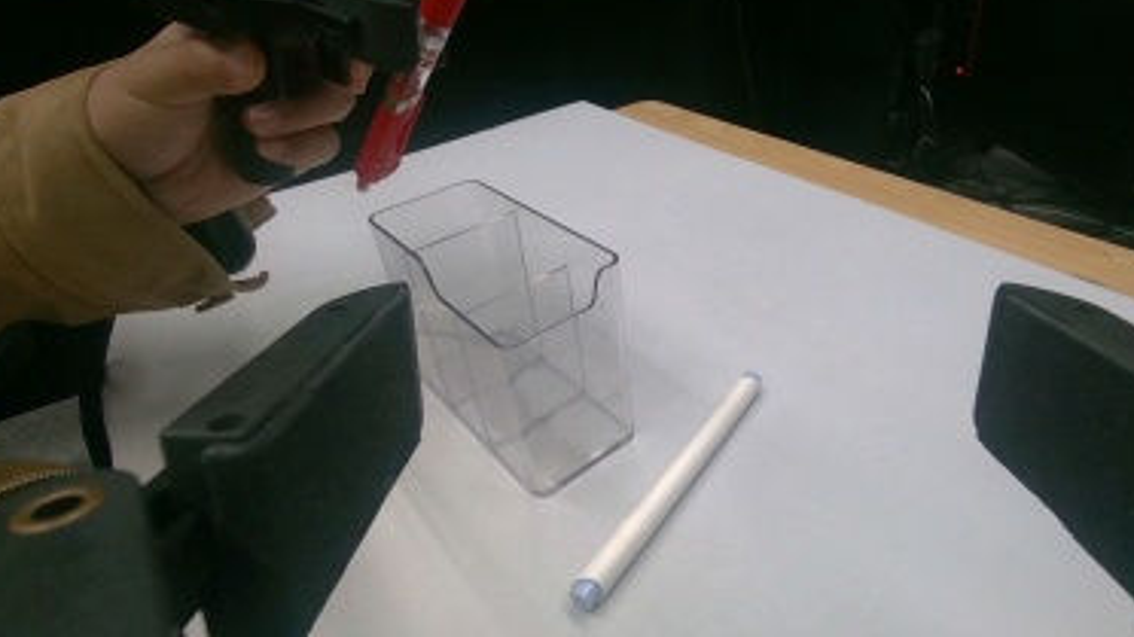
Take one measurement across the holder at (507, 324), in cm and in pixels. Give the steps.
Physical span ≈ 16.3 cm
Opposite edges: (471, 182), (579, 474)
Span in the image = √((579 - 471)² + (474 - 182)²) = 311 px
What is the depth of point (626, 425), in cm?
32.1
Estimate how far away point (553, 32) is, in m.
1.391
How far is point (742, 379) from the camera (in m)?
0.344
